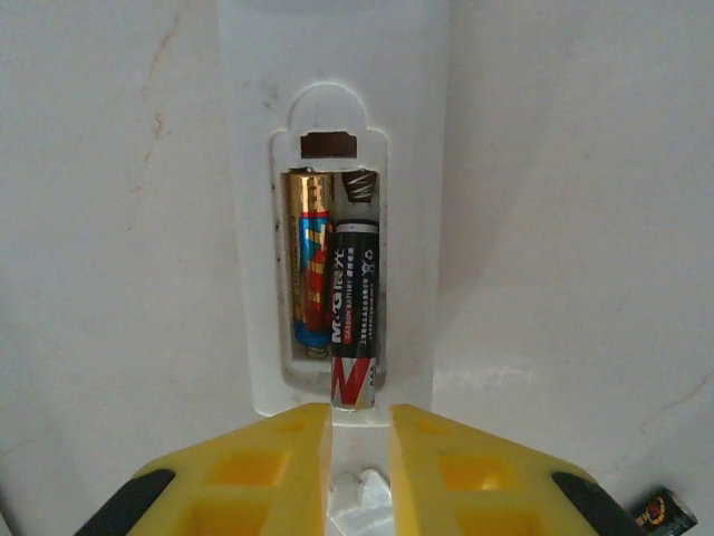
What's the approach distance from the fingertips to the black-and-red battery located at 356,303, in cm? 1.4 cm
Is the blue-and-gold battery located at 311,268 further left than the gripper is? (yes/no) Yes
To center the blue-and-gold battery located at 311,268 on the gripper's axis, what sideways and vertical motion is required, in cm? 1.1 cm left, then 2.7 cm up
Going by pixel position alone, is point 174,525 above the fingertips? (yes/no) No
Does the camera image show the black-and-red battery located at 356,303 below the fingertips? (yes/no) No
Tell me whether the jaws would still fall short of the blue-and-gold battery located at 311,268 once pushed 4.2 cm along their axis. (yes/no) No
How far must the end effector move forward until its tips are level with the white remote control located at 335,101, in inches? 1.0 in
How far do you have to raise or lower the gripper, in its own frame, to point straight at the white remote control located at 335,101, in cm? 6.3 cm up
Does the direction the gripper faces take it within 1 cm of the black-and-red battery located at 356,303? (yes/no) No
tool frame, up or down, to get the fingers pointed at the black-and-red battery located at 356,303 Up
